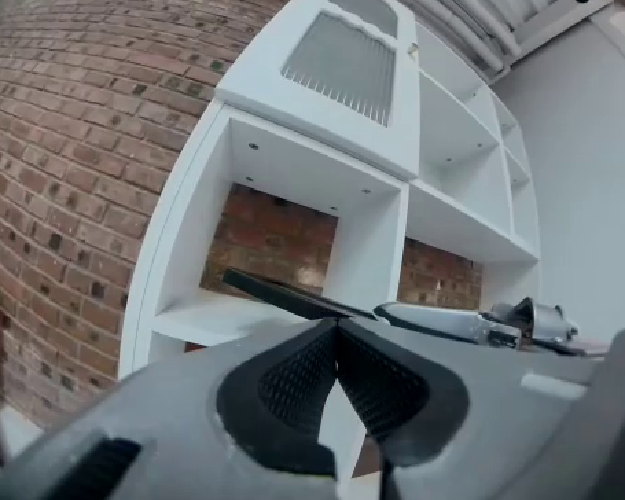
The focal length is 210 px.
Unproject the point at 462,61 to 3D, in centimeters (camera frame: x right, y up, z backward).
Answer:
(51.9, 65.4, -43.1)

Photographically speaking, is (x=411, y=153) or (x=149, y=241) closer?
(x=149, y=241)

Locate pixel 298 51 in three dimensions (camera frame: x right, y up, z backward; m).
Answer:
(-0.029, 0.294, -0.228)

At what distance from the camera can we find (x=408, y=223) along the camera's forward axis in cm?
46.2

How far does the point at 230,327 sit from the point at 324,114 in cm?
27.4

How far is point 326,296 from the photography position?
443 millimetres

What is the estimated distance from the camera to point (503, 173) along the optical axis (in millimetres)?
425

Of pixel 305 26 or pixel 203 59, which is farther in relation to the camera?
pixel 203 59

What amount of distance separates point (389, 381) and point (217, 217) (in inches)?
15.36

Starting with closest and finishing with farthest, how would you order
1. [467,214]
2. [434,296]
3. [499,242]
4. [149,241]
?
[149,241] < [467,214] < [499,242] < [434,296]

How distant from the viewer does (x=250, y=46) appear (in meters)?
0.198

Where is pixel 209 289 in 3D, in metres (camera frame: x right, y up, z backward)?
(-0.240, -0.095, -0.469)

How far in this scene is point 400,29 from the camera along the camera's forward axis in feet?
1.003

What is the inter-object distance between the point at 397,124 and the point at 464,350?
31.4 centimetres

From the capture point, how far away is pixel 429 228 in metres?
0.459

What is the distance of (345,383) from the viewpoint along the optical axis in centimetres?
10.5

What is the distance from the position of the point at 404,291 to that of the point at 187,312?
1.995 ft

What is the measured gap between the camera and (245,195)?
1.639 feet

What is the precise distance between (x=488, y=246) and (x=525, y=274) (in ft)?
0.907

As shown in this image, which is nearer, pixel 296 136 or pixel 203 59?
pixel 296 136

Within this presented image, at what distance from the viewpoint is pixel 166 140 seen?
0.440 meters

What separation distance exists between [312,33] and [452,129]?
0.475 m

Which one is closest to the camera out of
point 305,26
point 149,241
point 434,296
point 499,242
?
point 149,241
